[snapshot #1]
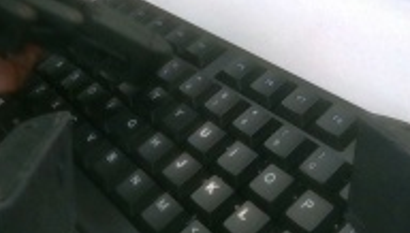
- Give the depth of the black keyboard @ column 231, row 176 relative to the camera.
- 19.2 centimeters
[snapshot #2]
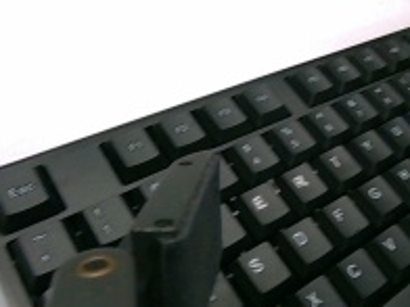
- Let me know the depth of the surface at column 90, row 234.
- 14.6 centimeters
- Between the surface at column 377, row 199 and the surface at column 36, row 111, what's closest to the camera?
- The surface at column 377, row 199
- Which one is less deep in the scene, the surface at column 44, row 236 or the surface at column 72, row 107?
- The surface at column 44, row 236
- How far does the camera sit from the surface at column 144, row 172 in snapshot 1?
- 20.8 centimeters
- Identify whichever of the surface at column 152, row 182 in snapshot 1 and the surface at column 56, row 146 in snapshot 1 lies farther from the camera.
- The surface at column 152, row 182 in snapshot 1
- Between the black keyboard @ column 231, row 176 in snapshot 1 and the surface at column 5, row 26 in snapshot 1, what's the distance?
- 10.9 centimeters
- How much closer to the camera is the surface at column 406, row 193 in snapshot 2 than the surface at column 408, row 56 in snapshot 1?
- 8.0 centimeters
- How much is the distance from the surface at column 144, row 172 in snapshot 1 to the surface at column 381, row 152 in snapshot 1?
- 13.4 centimeters
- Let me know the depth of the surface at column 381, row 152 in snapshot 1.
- 9.0 centimeters
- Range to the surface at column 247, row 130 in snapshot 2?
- 18.1 centimeters
